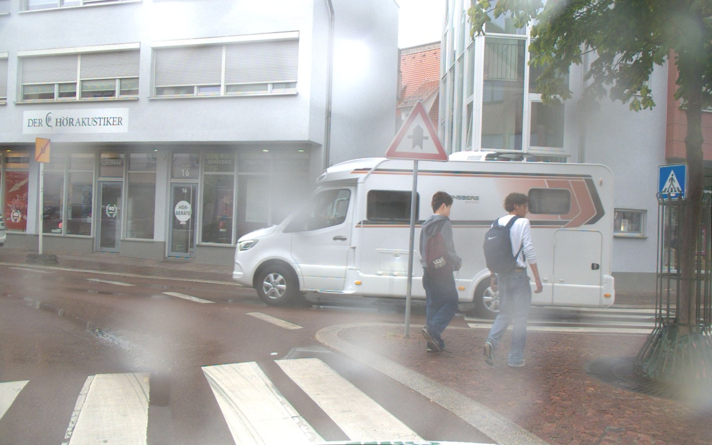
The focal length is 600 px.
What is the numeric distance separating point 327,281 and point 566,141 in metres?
8.83

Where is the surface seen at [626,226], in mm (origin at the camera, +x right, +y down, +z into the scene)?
(4467, 123, 10114)

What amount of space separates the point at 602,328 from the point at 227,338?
19.3 feet

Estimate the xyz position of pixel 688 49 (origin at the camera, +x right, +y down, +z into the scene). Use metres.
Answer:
(3.24, -1.61, 5.94)

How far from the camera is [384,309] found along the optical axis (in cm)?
1042

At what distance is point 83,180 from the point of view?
22683mm

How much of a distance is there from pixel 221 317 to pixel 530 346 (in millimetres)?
4803

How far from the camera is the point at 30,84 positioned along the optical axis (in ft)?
61.9

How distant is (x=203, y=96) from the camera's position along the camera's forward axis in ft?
55.2

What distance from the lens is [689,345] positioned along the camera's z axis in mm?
5844

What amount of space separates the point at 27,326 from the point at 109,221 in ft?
41.1

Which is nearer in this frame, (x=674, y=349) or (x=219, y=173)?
(x=674, y=349)

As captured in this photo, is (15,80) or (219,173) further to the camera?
(15,80)

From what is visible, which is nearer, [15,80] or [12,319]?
[12,319]

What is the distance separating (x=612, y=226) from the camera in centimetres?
1017

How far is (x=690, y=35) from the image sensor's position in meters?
4.86

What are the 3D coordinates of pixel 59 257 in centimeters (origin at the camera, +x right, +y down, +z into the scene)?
(-821, 99, 1624)

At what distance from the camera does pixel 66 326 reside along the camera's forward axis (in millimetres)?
8284

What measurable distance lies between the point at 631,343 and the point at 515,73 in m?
3.61

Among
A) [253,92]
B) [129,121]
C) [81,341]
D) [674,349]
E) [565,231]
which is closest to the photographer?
[674,349]

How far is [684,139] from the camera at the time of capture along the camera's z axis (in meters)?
15.5

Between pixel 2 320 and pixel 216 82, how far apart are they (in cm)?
970

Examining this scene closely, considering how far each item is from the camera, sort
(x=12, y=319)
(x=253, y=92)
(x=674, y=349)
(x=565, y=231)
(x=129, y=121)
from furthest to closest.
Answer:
(x=129, y=121) > (x=253, y=92) > (x=565, y=231) > (x=12, y=319) > (x=674, y=349)
